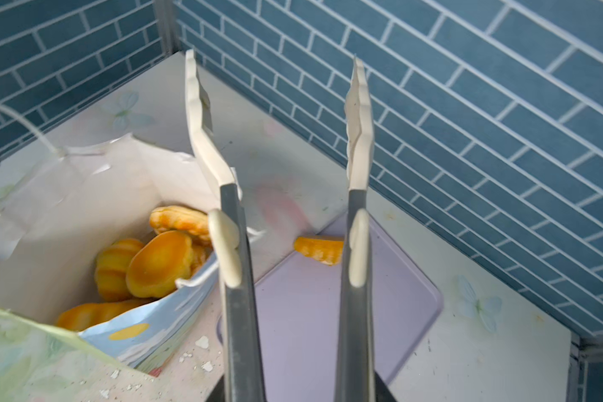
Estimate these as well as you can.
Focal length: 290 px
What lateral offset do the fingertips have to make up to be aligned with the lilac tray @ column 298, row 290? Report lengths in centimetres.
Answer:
1.1 cm right.
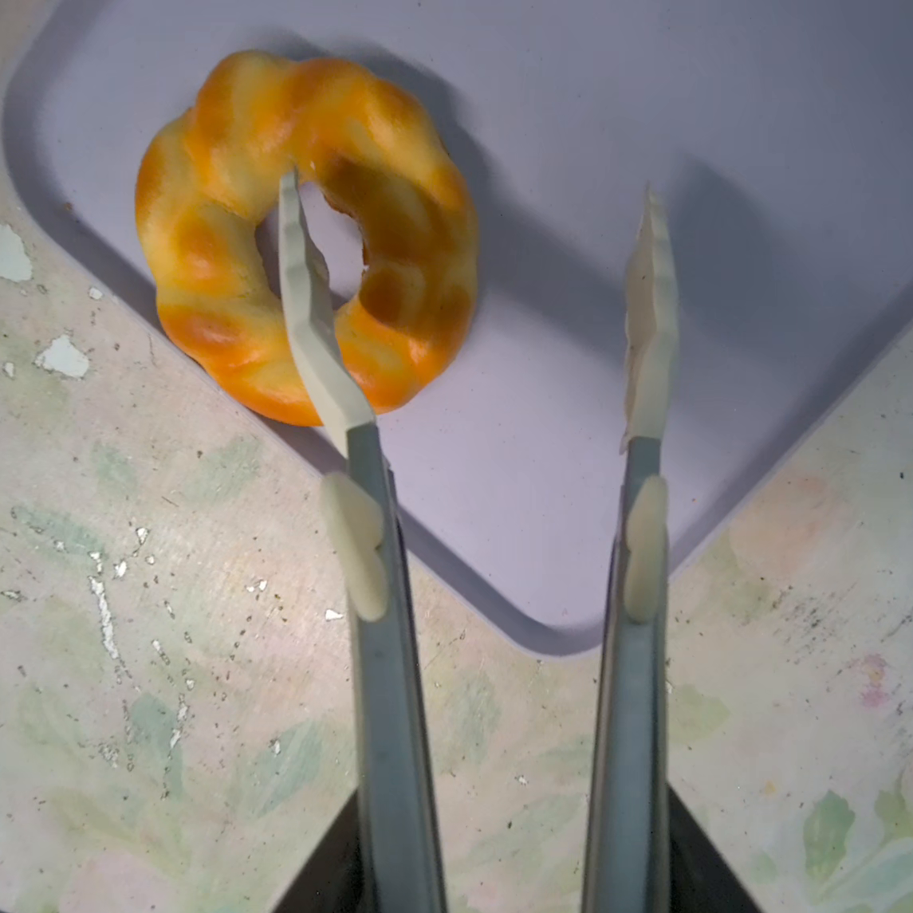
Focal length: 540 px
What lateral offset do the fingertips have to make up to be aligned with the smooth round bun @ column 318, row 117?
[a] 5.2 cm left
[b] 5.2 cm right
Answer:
a
